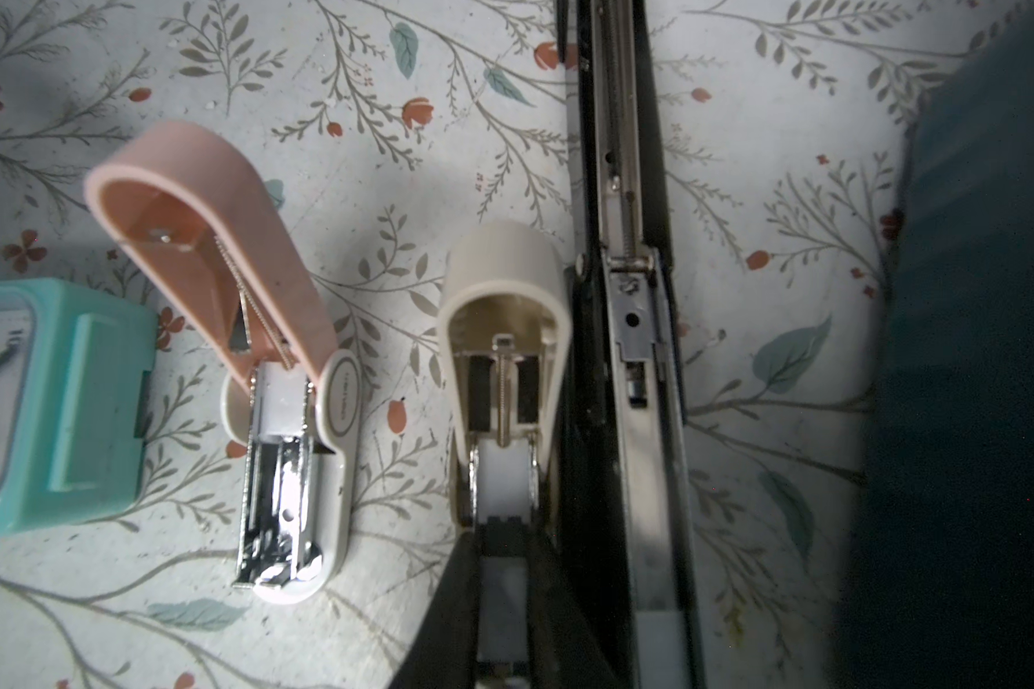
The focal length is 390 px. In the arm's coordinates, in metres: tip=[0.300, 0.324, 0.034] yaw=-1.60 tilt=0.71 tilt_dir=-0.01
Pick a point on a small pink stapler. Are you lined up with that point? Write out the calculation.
Small pink stapler: at (179, 200)
Going straight down, the gripper lands at: (500, 554)
Gap right in the image: about -0.053 m
Gap up in the image: about 0.062 m
Image right, in the arm's axes = (cos(yaw), sin(yaw)) = (cos(-1.60), sin(-1.60)) = (-0.029, -1.000)
Image up, in the arm's axes = (-sin(yaw), cos(yaw)) = (1.000, -0.029)
Move = gap right * image right + gap up * image up = -0.053 * (-0.029, -1.000) + 0.062 * (1.000, -0.029) = (0.064, 0.051) m
Target = tip + move = (0.300, 0.324) + (0.064, 0.051) = (0.364, 0.375) m
Distance to move = sqrt(0.064^2 + 0.051^2) = 0.082 m
Lined up (within 0.02 m)? 0.082 >= 0.02, so no
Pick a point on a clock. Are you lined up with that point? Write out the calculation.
Clock: at (59, 342)
Going straight down, the gripper lands at: (500, 554)
Gap right in the image: about -0.113 m
Gap up in the image: about 0.049 m
Image right, in the arm's axes = (cos(yaw), sin(yaw)) = (cos(-1.60), sin(-1.60)) = (-0.029, -1.000)
Image up, in the arm's axes = (-sin(yaw), cos(yaw)) = (1.000, -0.029)
Move = gap right * image right + gap up * image up = -0.113 * (-0.029, -1.000) + 0.049 * (1.000, -0.029) = (0.052, 0.112) m
Target = tip + move = (0.300, 0.324) + (0.052, 0.112) = (0.352, 0.436) m
Distance to move = sqrt(0.052^2 + 0.112^2) = 0.123 m
Lined up (within 0.02 m)? 0.123 >= 0.02, so no
